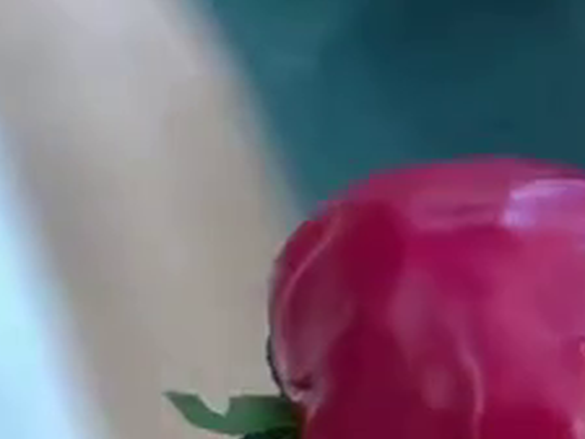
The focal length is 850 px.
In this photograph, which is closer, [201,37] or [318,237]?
[318,237]

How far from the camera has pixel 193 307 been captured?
0.272 meters

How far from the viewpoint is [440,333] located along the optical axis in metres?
0.078

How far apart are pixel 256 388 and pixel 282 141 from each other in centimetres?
7.7

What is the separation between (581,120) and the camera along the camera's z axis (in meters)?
0.267

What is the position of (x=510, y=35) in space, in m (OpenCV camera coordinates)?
(0.072, -0.061, 0.273)

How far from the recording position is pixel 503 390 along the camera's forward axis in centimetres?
7.5

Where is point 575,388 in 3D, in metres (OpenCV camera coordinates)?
(0.026, 0.016, 0.074)

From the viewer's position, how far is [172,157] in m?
0.280

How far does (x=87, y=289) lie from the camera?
0.901ft

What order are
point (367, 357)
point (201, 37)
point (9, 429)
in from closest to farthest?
point (367, 357)
point (9, 429)
point (201, 37)

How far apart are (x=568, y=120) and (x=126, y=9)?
0.146m

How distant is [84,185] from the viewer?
28.0cm

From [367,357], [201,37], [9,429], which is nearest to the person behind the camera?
[367,357]

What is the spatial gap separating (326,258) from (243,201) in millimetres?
188

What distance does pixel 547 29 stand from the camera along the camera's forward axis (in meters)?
0.272

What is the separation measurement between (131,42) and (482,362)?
23.2 centimetres

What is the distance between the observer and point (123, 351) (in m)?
0.271

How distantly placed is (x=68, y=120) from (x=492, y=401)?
9.09 inches

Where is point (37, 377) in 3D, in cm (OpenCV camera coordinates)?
(-7.4, 4.8, 26.7)

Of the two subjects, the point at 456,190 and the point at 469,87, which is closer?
the point at 456,190

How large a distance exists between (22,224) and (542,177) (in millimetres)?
219

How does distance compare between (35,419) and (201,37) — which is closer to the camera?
(35,419)
